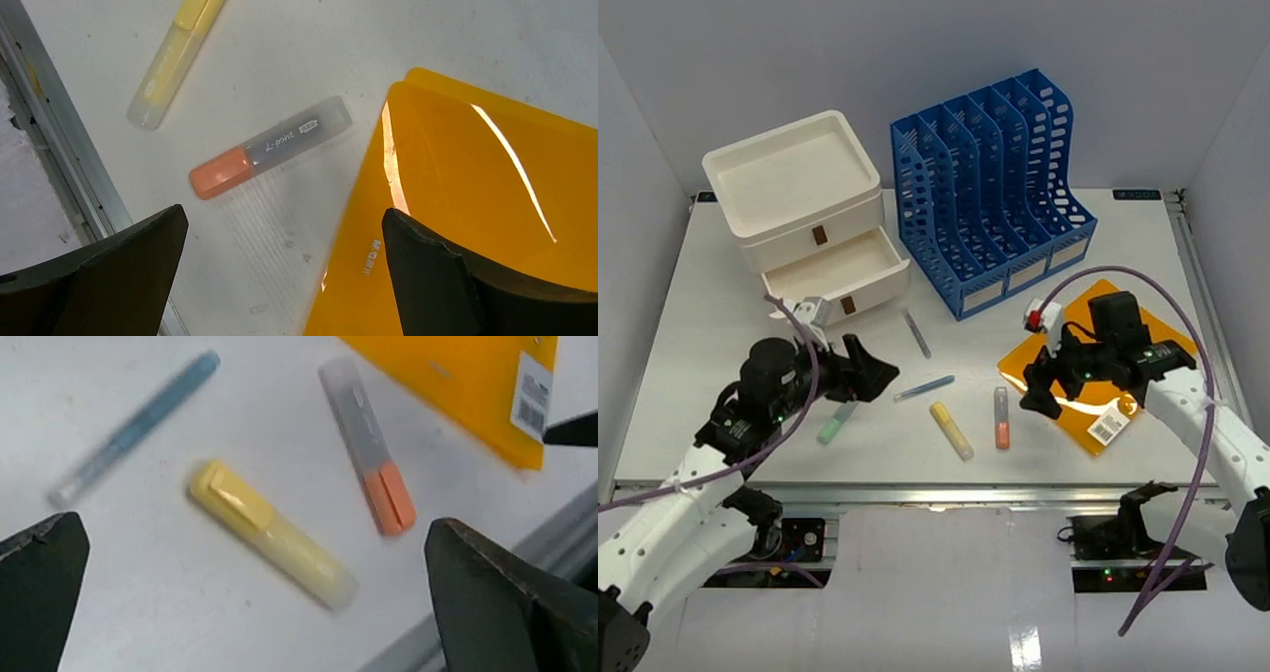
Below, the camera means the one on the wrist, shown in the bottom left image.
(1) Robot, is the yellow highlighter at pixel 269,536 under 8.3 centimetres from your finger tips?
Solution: no
